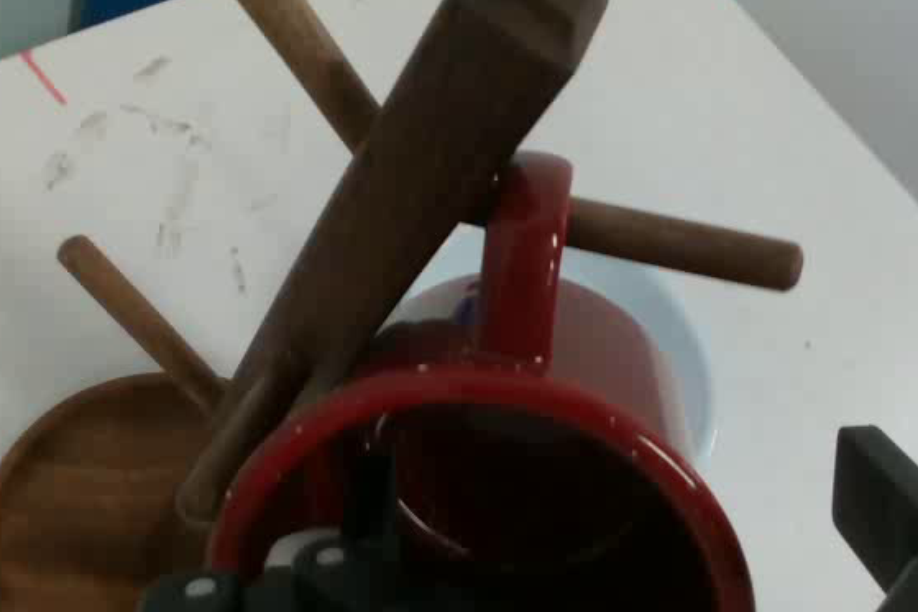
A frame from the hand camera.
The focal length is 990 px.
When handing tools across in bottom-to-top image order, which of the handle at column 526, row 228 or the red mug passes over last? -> the handle
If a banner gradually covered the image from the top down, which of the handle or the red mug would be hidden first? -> the handle
